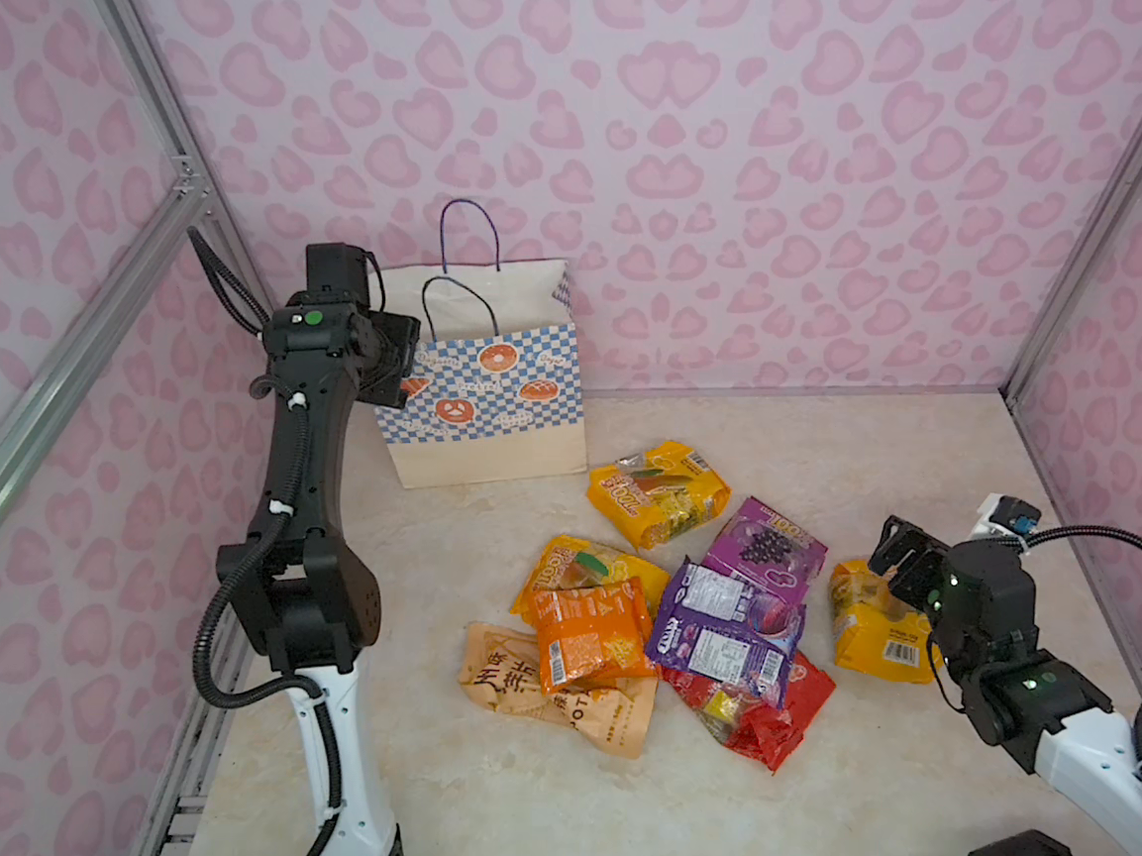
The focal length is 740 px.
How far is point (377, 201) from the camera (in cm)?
99.5
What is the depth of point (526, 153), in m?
0.953
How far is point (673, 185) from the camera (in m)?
0.989
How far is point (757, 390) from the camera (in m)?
1.262
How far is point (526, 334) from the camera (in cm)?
92.2
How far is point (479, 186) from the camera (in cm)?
98.2
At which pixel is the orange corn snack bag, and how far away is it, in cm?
(587, 636), 84.9 cm
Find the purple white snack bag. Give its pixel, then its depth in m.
(712, 627), 0.879 m
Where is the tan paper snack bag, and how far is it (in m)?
(499, 669), 0.864 m
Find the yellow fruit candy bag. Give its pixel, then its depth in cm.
(565, 563), 95.8 cm
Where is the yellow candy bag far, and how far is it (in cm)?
(659, 493), 103.3 cm
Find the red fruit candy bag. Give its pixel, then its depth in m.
(764, 730), 0.840 m
